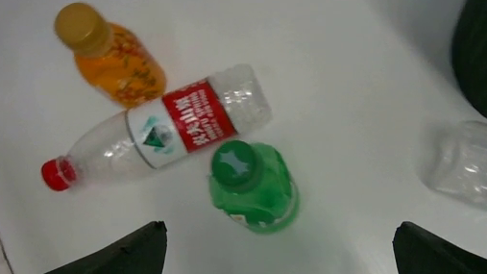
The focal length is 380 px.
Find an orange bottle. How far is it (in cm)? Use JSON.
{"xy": [113, 62], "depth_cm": 34.3}
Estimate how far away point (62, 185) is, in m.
0.37
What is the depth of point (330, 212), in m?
0.37
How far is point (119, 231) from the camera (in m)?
0.39
